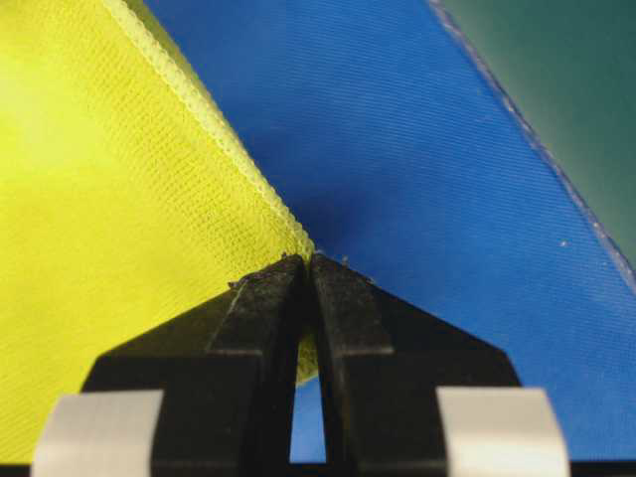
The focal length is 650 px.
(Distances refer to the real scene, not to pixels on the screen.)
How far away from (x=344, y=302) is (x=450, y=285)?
5.26 inches

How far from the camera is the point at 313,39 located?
25.7 centimetres

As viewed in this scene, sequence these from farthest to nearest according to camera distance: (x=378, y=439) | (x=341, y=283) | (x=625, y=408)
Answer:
1. (x=625, y=408)
2. (x=341, y=283)
3. (x=378, y=439)

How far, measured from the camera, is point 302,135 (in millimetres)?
249

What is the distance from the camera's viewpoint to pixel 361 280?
128 mm

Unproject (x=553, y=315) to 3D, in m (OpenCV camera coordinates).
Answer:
(0.088, 0.025, 0.238)

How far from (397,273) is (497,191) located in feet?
0.17

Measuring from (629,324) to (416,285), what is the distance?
0.262 feet

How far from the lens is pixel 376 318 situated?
10.3 centimetres

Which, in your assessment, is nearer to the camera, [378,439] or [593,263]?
[378,439]

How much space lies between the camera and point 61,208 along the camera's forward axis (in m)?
0.21

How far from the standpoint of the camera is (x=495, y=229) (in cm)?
24.6

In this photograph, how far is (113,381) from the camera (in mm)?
81

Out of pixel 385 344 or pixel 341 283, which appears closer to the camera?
pixel 385 344

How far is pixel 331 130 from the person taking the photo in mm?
250

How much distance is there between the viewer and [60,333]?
214 millimetres

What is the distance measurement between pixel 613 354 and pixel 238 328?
7.20 inches

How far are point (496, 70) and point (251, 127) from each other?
0.10 metres

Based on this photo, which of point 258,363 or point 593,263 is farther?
point 593,263

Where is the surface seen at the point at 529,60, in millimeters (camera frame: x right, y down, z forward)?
(87, -76, 261)

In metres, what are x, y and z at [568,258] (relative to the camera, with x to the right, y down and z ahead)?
(0.096, 0.004, 0.243)

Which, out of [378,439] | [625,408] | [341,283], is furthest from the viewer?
[625,408]
